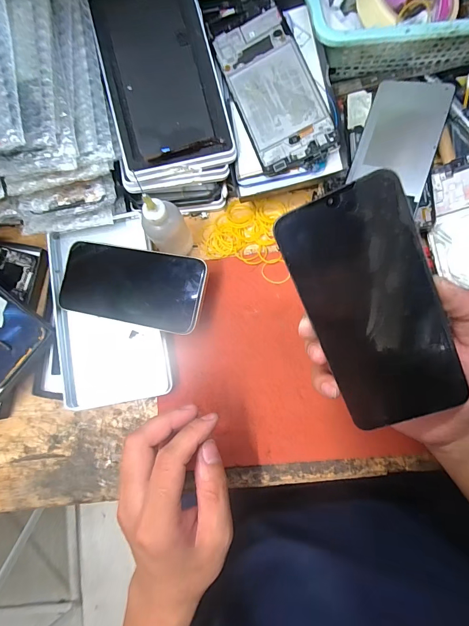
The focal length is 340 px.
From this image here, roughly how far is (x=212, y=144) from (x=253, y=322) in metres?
0.167

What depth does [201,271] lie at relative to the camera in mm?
303

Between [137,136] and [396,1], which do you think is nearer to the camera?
[137,136]

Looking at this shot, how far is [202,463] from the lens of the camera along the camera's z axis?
9.68 inches

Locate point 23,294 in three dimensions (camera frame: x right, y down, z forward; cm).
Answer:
(-21.5, -1.8, 34.3)

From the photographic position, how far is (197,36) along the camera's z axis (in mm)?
304

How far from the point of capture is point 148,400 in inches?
13.36

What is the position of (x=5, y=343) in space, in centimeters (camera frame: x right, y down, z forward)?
(-22.0, 2.9, 32.4)

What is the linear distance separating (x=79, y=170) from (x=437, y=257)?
1.080 ft

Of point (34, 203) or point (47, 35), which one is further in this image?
point (34, 203)

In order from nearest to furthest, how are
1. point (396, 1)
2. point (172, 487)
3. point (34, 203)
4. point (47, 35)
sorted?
point (172, 487)
point (47, 35)
point (34, 203)
point (396, 1)

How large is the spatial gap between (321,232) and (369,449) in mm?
221

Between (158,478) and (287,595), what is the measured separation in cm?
16.7

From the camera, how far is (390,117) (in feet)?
1.082

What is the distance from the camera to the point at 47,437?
34.0 cm

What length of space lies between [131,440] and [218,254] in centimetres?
19.6

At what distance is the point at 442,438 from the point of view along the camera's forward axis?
245mm

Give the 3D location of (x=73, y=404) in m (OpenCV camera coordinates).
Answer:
(-0.154, 0.088, 0.323)

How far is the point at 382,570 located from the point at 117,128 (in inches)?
17.26

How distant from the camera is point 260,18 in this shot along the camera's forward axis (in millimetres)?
311

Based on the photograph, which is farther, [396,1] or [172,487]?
[396,1]

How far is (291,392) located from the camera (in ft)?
1.072

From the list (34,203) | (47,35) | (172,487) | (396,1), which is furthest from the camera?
(396,1)
